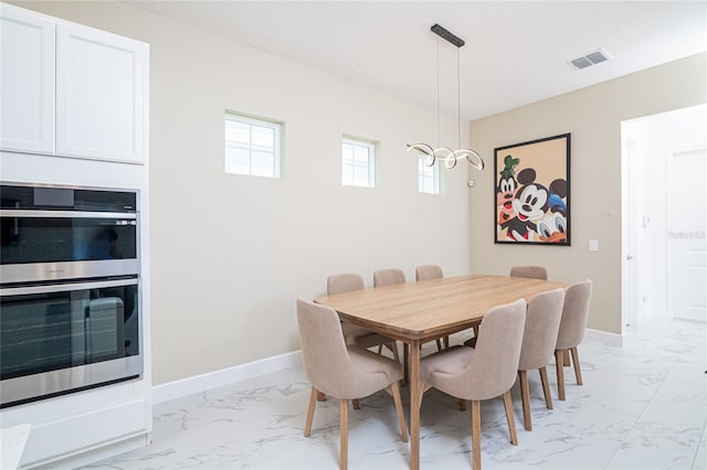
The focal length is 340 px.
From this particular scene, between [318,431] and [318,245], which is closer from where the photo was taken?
[318,431]

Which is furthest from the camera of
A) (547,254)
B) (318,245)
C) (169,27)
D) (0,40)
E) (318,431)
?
(547,254)

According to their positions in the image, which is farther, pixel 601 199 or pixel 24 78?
pixel 601 199

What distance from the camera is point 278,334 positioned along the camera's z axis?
325cm

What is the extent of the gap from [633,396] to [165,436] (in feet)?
10.9

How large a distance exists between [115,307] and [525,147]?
15.7 ft

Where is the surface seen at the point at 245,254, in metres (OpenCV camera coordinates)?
(-0.97, 0.17, 3.04)

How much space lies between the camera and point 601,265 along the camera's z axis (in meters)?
3.94

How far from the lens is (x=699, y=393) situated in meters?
2.60

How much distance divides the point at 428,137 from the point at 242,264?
302 centimetres

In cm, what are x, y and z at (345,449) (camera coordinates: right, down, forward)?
(-4, 114, 180)

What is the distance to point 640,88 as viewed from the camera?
362 centimetres

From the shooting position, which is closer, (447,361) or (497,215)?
(447,361)

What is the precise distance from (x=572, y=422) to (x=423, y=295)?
1.25 m

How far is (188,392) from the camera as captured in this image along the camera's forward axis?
2.71m

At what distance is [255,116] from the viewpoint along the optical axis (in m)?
3.15

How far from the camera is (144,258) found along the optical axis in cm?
200

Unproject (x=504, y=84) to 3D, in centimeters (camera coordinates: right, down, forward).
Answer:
(174, -174, 391)

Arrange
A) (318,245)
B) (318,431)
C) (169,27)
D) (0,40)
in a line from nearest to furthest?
1. (0,40)
2. (318,431)
3. (169,27)
4. (318,245)

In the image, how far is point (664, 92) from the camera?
3.47 meters

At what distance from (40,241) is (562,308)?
10.3 feet

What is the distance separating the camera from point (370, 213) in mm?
3984

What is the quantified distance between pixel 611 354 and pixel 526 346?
215 centimetres
